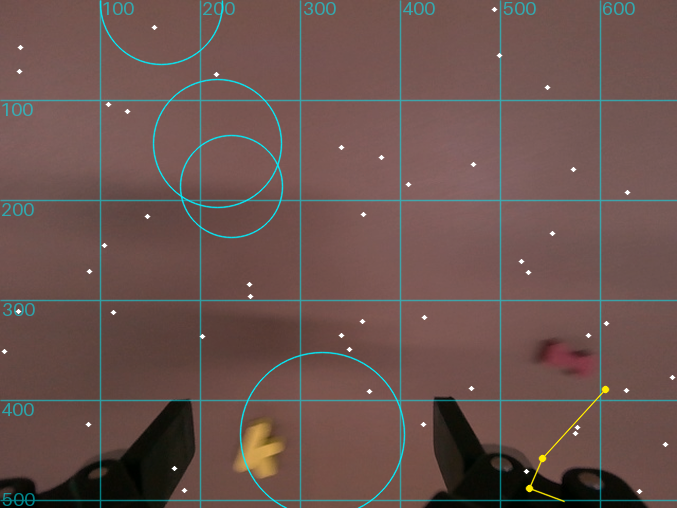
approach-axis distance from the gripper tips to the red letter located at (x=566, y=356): 10 cm
